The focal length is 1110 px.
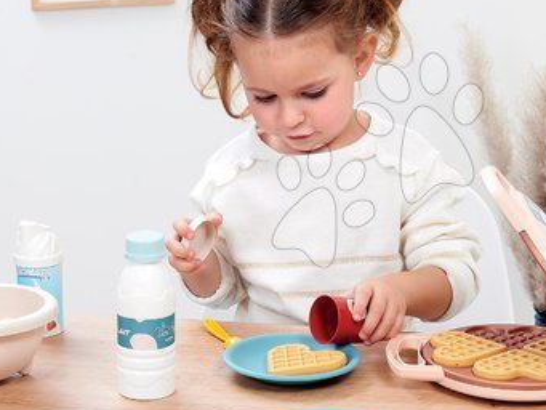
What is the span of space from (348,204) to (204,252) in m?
0.27

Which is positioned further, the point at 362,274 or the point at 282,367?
the point at 362,274

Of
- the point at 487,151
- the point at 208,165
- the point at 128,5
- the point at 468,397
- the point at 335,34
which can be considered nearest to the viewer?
the point at 468,397

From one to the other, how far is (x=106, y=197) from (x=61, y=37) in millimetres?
442

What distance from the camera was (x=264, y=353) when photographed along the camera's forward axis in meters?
1.37

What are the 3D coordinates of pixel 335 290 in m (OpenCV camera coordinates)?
(0.09, 0.13, 1.66)

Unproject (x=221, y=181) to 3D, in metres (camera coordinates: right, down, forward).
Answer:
(-0.08, -0.04, 1.70)

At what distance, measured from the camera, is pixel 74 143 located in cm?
306

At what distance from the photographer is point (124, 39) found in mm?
2971

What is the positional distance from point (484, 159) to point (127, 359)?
1.39 meters

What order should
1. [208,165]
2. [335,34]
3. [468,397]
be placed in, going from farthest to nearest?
[208,165]
[335,34]
[468,397]

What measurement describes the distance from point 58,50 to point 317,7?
5.53 feet

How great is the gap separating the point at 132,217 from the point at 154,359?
1.85 metres

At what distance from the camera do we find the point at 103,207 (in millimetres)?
3070

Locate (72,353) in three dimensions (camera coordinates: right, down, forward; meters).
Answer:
(-0.25, 0.18, 1.41)

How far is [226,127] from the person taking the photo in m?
2.96

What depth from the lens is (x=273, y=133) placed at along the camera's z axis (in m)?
1.53

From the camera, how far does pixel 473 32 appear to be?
8.93 feet

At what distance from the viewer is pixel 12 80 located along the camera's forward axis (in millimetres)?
3049

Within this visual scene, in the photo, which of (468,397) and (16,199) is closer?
(468,397)

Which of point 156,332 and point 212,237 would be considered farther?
point 212,237

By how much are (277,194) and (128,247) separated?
0.49 metres

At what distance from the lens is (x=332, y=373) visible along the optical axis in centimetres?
125
